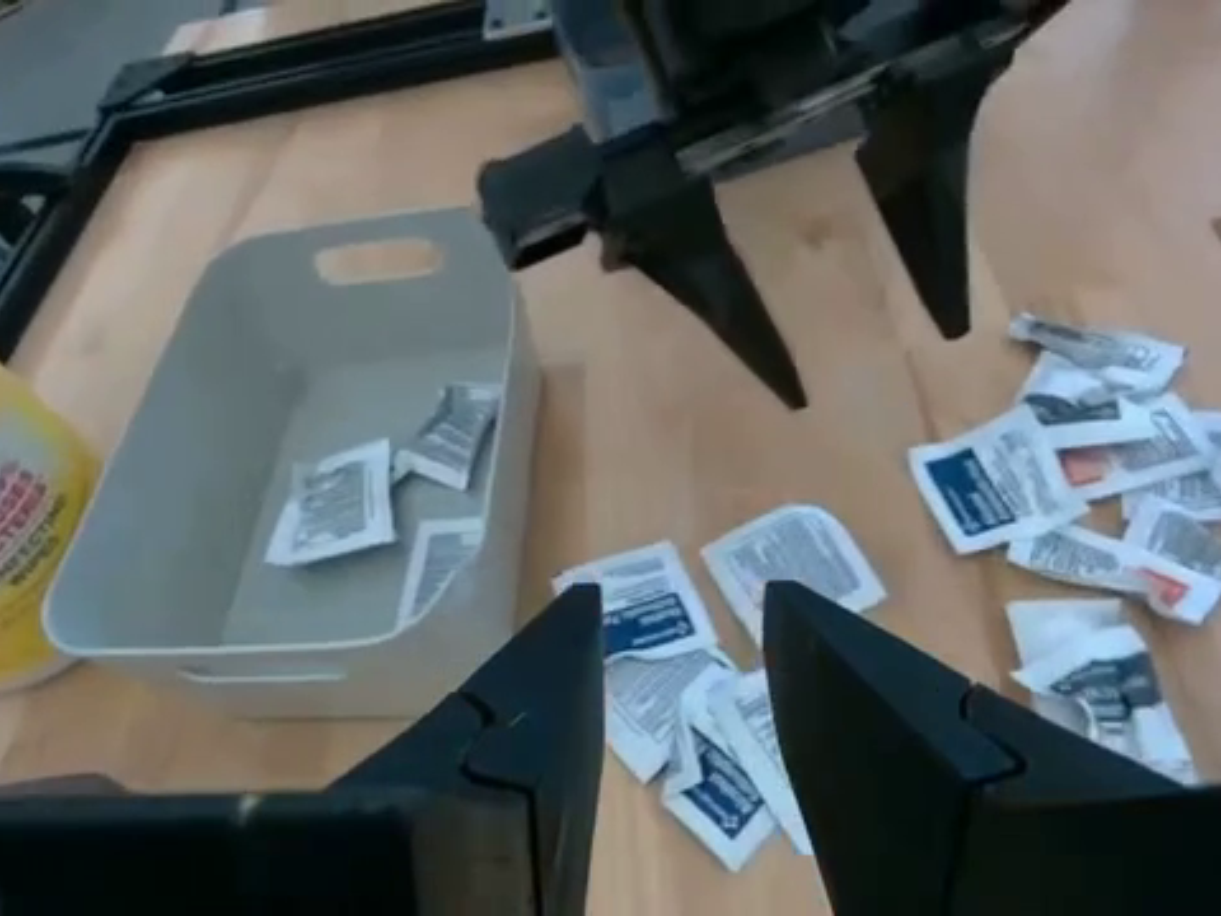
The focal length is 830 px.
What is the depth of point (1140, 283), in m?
0.346
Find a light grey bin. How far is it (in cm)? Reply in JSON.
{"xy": [306, 367], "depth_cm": 40.1}
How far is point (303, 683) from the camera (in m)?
0.261
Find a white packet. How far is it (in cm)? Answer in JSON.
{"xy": [990, 482], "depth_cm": 30.5}
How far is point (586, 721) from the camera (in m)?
0.082
